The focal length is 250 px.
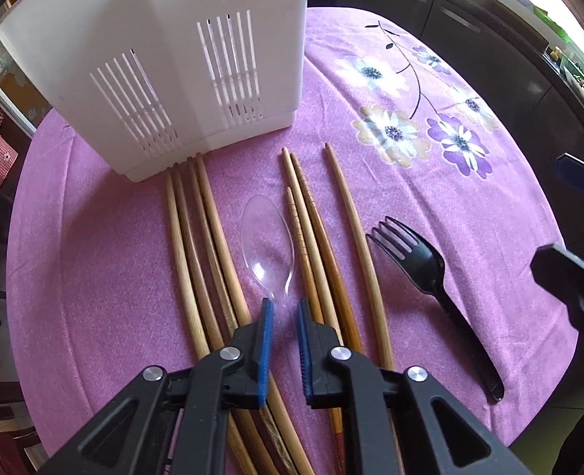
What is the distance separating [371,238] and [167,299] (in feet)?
0.405

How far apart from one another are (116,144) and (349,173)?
0.147 m

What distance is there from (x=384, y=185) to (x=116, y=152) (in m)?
0.171

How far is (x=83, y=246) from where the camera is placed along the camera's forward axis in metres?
0.136

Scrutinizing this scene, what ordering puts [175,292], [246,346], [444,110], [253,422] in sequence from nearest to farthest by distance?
[246,346], [253,422], [175,292], [444,110]

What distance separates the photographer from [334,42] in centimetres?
21.6

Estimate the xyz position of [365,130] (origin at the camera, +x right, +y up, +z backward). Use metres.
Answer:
(0.055, 0.080, -0.167)

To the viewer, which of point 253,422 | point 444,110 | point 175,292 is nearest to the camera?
point 253,422

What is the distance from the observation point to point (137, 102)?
9.4cm

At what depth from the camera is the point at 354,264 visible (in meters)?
0.136

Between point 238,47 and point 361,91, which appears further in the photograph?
point 361,91

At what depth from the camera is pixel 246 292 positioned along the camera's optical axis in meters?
0.130

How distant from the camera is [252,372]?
0.071 meters

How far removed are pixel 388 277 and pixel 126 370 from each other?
0.556ft

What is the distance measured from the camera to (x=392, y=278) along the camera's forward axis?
13.3cm

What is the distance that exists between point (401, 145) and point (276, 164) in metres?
0.095

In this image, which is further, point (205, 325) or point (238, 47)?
point (205, 325)

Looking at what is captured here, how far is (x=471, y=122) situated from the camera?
18.3 cm

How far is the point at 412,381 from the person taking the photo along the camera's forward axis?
6.0cm

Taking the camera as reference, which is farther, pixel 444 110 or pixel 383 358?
pixel 444 110

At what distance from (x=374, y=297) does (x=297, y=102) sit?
0.420 feet

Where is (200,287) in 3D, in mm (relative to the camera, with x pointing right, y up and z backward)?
(-50, -27, -128)

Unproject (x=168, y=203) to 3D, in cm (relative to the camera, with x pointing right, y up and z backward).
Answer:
(-7.8, 2.2, -14.3)
